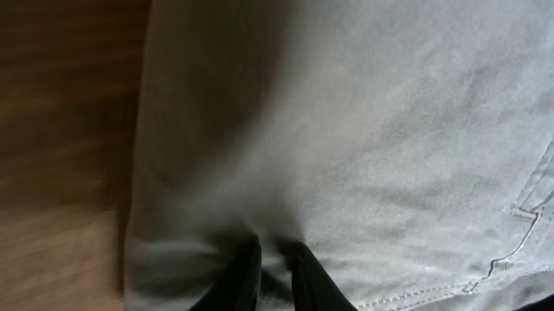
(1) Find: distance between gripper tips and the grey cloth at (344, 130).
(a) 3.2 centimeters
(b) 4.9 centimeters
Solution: (b)
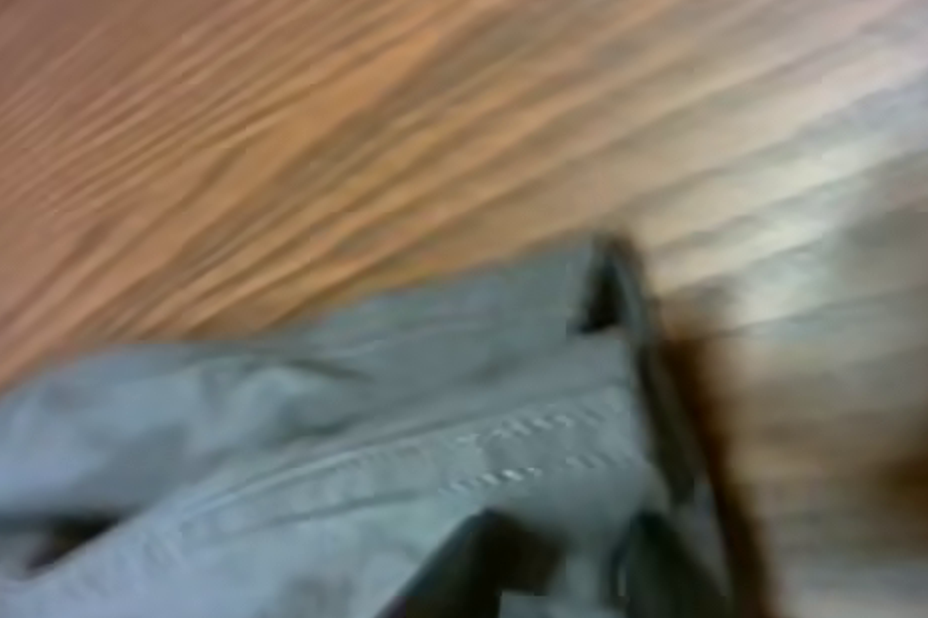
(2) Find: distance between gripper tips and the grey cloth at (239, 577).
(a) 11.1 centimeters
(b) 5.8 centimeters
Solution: (a)
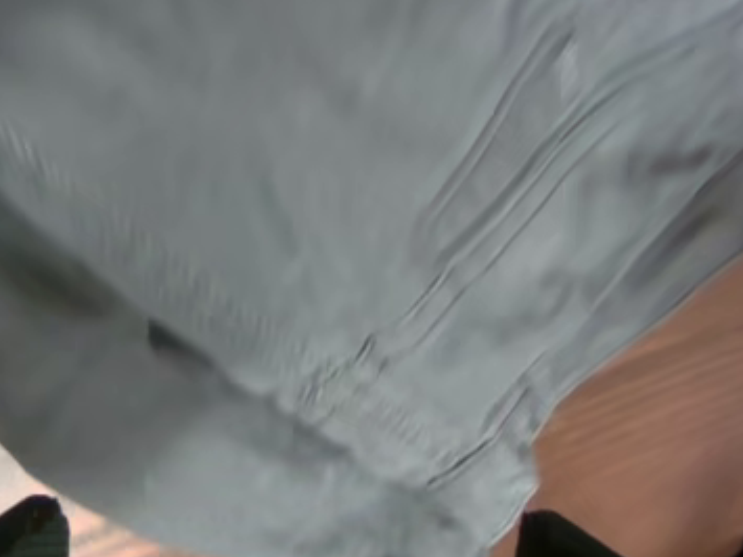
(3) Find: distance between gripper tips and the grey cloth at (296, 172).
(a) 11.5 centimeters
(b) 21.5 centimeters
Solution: (a)
